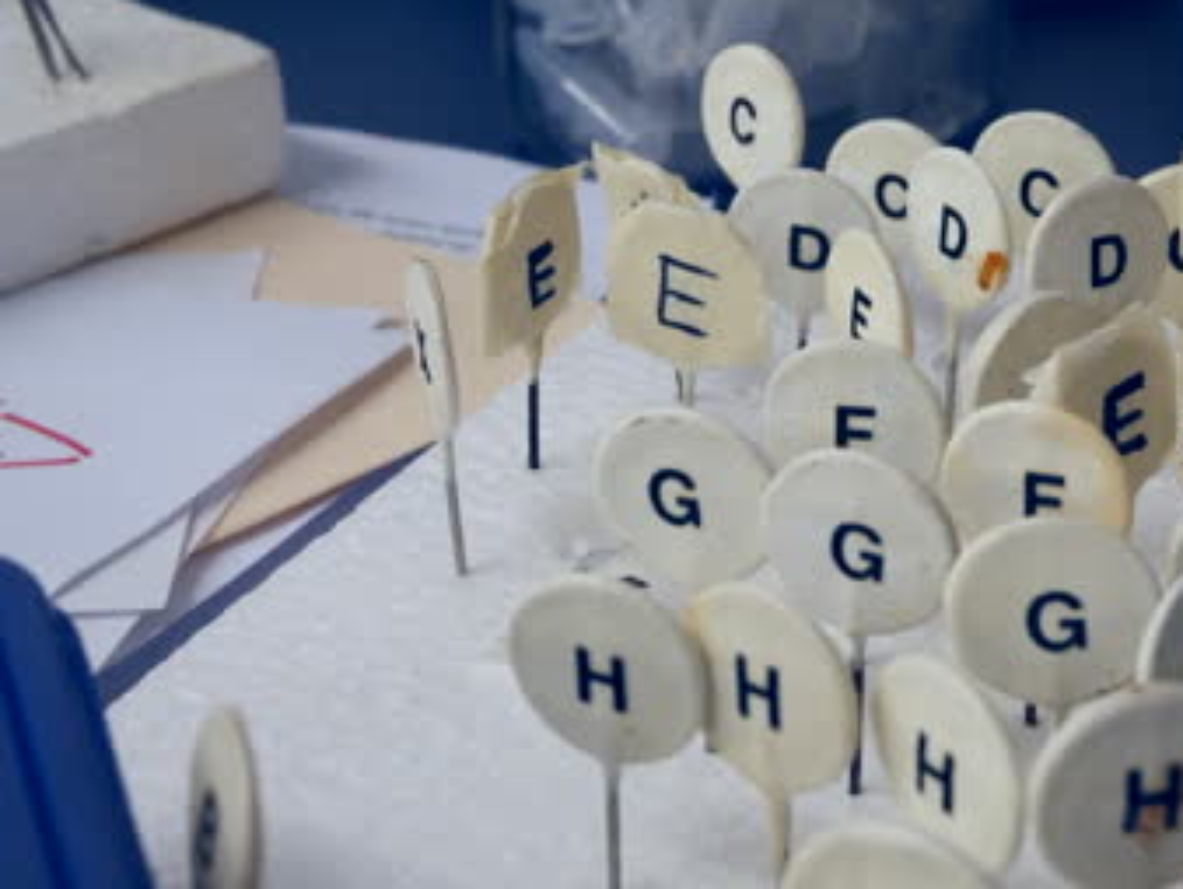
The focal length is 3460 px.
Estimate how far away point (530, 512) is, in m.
0.403
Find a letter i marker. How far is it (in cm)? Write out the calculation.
Position in the image: (439, 383)
Opposite edges: (418, 260), (463, 572)
Span in the image = sqrt((463 - 418)^2 + (572 - 260)^2) = 315 px
Physical span: about 3.5 cm
Depth = focal length * physical span / span in the image = 3460 * 3.5 / 315 = 38.4 cm
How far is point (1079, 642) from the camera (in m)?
0.334
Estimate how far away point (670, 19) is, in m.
0.497
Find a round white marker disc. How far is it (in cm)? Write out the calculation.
Position in the image: (1048, 610)
Opposite edges: (946, 607), (1153, 607)
Span in the image = 1153 - 946 = 207 px
Physical span: about 2.0 cm
Depth = focal length * physical span / span in the image = 3460 * 2.0 / 207 = 33.4 cm
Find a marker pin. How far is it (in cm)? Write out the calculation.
Position in the image: (855, 551)
Opposite edges: (824, 449), (859, 789)
Span in the image = sqrt((859 - 824)^2 + (789 - 449)^2) = 342 px
Physical span: about 3.4 cm
Depth = focal length * physical span / span in the image = 3460 * 3.4 / 342 = 34.4 cm
